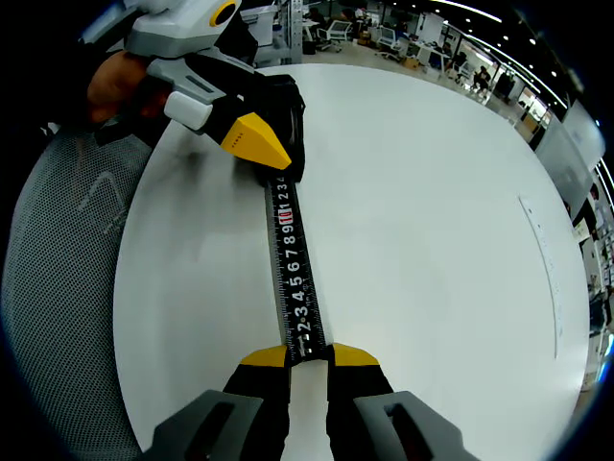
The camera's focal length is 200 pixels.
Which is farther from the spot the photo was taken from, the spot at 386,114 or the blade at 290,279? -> spot at 386,114
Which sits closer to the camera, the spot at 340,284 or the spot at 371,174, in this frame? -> spot at 340,284
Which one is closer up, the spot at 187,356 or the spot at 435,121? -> spot at 187,356
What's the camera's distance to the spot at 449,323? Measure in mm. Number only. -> 133
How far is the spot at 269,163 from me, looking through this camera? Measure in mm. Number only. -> 138
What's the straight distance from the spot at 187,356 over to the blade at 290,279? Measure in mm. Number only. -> 104
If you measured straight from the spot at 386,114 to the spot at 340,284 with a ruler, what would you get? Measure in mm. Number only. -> 252
